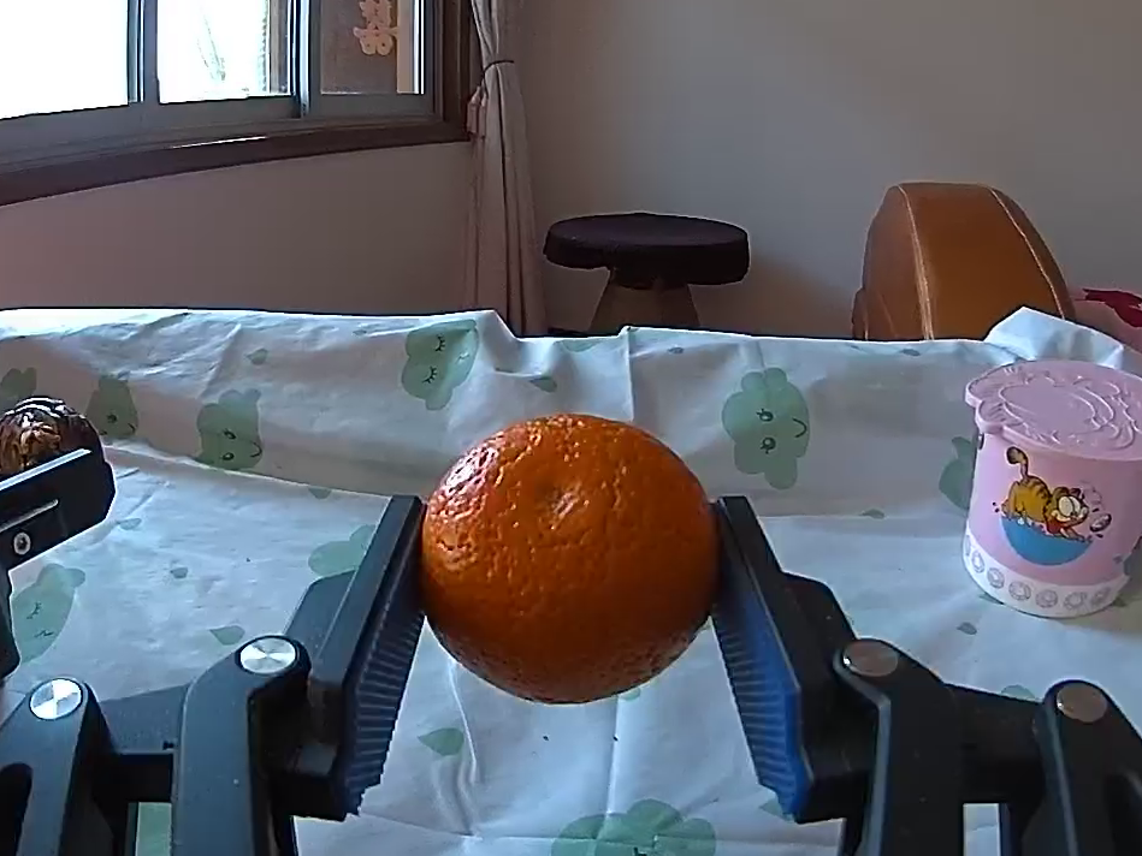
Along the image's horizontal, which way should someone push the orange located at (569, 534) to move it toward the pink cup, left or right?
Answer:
Right
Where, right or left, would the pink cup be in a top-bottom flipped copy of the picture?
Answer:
Right
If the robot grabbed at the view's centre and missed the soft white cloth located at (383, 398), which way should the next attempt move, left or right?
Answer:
Left
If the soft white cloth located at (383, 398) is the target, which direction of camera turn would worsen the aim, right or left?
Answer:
Right
